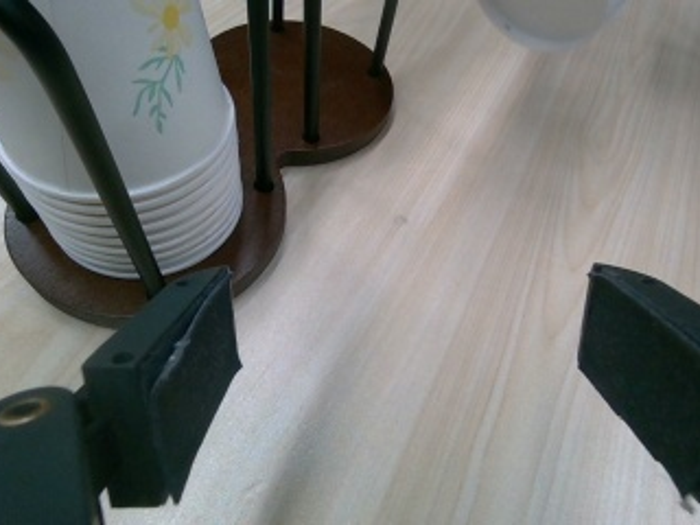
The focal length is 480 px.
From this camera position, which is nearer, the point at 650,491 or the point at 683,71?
the point at 650,491

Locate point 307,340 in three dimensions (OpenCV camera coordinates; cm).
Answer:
(-1.6, 3.0, 18.1)

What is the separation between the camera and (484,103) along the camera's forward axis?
273 millimetres

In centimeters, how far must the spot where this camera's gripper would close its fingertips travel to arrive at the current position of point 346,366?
7.4

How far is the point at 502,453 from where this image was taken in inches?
6.52

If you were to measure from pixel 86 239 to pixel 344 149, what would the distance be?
0.122m

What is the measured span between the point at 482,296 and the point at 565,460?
6.9cm

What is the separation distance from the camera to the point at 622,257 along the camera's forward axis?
0.727 ft

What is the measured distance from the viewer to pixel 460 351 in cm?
18.6

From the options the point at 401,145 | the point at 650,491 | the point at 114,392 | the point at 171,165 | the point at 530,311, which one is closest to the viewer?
the point at 114,392

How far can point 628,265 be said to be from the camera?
219 mm

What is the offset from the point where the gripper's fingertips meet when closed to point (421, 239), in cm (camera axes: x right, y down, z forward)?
(1.9, -1.7, 10.1)

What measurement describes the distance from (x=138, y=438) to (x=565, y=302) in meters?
0.185

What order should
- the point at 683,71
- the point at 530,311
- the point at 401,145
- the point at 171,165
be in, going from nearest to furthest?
the point at 171,165
the point at 530,311
the point at 401,145
the point at 683,71

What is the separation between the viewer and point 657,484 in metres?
0.165

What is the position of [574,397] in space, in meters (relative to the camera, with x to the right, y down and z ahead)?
(0.087, 0.052, 0.180)

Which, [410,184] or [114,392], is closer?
[114,392]

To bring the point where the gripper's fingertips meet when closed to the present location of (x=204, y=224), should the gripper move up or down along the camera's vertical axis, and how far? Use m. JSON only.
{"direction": "up", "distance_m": 0.020}

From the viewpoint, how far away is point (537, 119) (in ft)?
0.890

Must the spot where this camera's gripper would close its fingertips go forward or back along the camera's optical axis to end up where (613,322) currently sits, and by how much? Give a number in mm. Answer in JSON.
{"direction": "back", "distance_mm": 27}

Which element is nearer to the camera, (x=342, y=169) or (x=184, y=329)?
(x=184, y=329)

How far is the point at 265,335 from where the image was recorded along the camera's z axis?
7.09 inches

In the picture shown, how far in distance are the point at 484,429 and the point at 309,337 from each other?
2.85 inches

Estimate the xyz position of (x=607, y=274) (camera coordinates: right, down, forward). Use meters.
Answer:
(0.049, 0.002, 0.088)

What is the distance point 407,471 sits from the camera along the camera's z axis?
15.9 cm

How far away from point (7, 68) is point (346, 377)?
133mm

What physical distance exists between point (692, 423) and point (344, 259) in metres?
0.148
